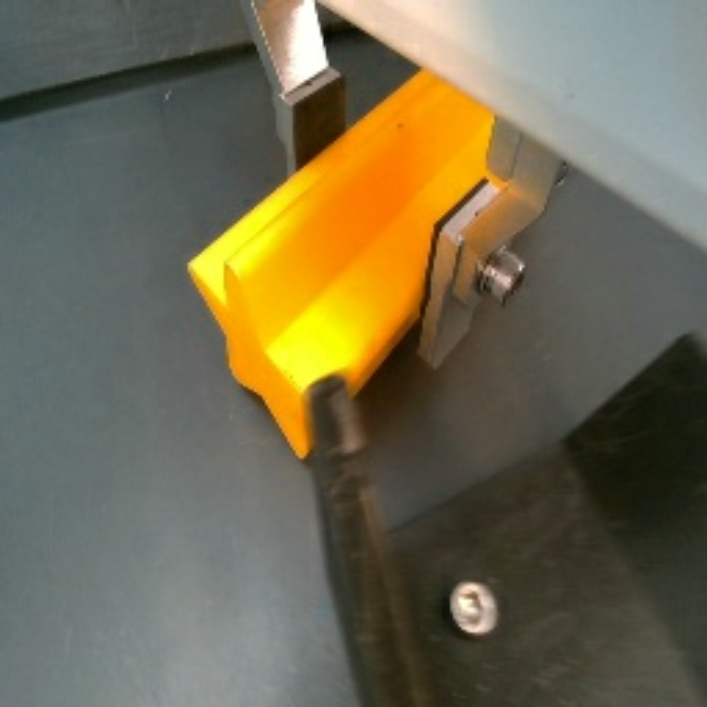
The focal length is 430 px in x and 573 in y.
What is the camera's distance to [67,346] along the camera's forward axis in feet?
0.511

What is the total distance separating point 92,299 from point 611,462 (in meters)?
0.182

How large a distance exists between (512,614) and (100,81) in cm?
25.6

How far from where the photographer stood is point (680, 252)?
175mm

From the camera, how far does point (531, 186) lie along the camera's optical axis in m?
0.106

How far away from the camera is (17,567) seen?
4.84 inches

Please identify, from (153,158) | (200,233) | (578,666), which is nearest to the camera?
(578,666)

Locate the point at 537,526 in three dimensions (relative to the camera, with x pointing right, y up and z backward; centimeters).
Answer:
(5.4, -3.6, -12.0)

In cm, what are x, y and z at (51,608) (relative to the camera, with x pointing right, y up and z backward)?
(-8.1, -5.2, -11.8)

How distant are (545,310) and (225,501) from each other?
125mm

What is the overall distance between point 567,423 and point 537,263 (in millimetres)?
54

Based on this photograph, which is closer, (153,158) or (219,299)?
(219,299)

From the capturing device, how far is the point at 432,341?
131mm

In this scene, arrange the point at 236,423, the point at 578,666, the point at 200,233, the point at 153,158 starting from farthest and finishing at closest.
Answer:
the point at 153,158, the point at 200,233, the point at 236,423, the point at 578,666

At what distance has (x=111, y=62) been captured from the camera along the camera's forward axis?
0.714 ft

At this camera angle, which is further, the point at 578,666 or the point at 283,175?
the point at 283,175

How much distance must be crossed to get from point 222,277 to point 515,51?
0.287 ft

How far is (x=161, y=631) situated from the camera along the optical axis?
116 millimetres

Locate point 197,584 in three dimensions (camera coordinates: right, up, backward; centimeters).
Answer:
(-4.1, -4.8, -12.1)

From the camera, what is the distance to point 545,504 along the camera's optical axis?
123 mm

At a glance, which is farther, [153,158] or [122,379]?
[153,158]

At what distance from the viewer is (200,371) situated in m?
0.151

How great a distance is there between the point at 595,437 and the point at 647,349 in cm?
5.1
